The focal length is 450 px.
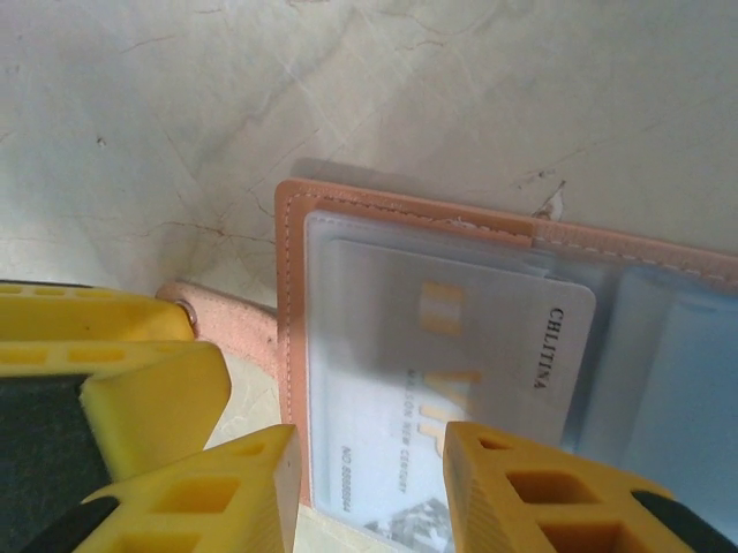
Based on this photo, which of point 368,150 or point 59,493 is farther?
point 368,150

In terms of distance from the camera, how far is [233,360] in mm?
151

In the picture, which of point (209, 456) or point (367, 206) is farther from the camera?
point (367, 206)

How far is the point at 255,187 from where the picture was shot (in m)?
0.118

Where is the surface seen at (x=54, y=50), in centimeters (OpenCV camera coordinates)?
(-9.6, -7.1, 14.0)

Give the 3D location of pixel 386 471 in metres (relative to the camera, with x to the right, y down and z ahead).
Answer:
(0.006, 0.051, 0.119)

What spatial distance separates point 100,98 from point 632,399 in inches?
6.28

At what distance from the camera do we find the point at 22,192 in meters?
0.185

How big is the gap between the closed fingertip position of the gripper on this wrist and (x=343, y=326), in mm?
30

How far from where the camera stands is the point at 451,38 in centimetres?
8.0

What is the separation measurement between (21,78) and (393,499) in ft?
0.601

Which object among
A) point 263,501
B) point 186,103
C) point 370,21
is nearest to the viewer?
point 263,501

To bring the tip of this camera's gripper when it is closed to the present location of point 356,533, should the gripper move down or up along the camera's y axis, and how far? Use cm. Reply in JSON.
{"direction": "down", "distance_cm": 5.1}

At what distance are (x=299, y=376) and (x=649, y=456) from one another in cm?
8.2

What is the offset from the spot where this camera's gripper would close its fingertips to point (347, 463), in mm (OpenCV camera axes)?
(-6, 17, 33)

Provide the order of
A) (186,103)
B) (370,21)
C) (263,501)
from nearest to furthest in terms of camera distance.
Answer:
(263,501) < (370,21) < (186,103)

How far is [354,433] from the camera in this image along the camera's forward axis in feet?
0.394

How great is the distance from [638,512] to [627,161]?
0.052 meters

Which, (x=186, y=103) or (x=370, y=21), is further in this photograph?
(x=186, y=103)

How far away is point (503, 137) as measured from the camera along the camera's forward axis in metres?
0.082

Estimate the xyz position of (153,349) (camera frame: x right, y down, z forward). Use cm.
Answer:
(-4.6, 1.6, 9.8)

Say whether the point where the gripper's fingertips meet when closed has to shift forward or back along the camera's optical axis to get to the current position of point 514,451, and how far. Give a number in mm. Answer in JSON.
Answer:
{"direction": "back", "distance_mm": 17}

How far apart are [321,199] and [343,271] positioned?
17 mm

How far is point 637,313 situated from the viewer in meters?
0.079

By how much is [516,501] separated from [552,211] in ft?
0.163

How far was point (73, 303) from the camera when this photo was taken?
0.429 ft

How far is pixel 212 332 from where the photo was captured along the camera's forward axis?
15.0 centimetres
